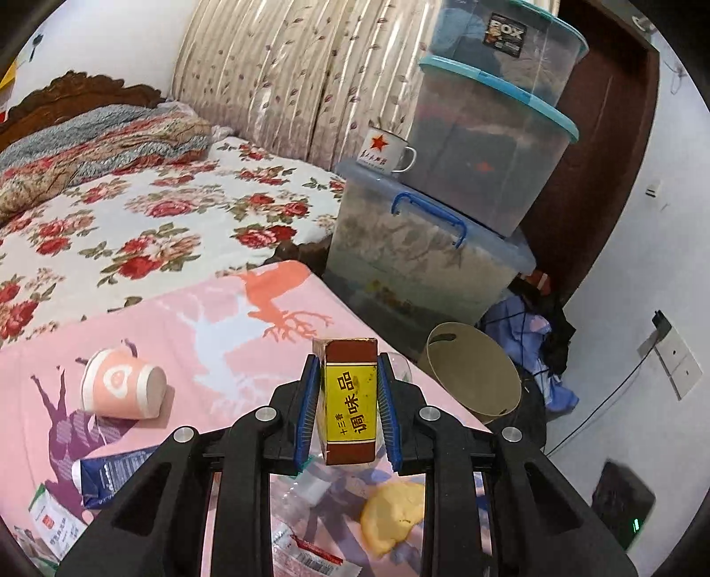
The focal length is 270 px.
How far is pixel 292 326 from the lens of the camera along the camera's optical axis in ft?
1.244

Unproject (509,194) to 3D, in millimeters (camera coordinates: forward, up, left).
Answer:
(467, 218, -337)

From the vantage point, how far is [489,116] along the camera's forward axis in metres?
0.396

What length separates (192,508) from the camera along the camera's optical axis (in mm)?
42

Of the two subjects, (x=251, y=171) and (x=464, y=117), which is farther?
(x=251, y=171)

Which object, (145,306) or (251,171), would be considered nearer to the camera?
(145,306)

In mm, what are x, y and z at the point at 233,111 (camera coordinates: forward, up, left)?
(1239, 1119, 682)

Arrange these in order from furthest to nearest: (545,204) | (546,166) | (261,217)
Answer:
(545,204)
(261,217)
(546,166)

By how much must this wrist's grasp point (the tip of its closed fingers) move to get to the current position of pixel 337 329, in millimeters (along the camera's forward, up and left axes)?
(267, -10, 15)

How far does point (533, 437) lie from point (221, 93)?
2265mm

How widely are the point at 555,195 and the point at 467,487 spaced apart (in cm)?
151.5

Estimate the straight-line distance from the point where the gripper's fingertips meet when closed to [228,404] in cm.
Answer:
19.2

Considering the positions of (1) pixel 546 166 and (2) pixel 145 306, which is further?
(1) pixel 546 166

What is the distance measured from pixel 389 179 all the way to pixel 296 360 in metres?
0.380

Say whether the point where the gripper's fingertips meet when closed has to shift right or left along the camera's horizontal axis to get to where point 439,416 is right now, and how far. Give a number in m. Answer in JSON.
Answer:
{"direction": "right", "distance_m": 0.027}

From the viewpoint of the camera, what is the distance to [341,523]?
0.185 metres

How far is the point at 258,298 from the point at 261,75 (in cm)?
143.0

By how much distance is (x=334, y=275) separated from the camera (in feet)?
2.278

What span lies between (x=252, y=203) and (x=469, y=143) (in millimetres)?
663

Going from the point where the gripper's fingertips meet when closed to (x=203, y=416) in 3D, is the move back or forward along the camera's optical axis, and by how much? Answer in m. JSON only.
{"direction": "forward", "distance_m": 0.101}

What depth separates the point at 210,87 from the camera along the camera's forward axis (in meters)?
1.202

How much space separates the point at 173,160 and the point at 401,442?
1424mm

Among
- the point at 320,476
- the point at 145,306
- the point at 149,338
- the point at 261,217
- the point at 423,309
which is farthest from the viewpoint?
the point at 261,217

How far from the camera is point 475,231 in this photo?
44.4 cm

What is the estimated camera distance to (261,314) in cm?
37.8

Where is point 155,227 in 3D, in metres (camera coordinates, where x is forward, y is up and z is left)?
(0.572, 0.187, 0.510)

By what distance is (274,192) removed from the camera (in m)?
0.932
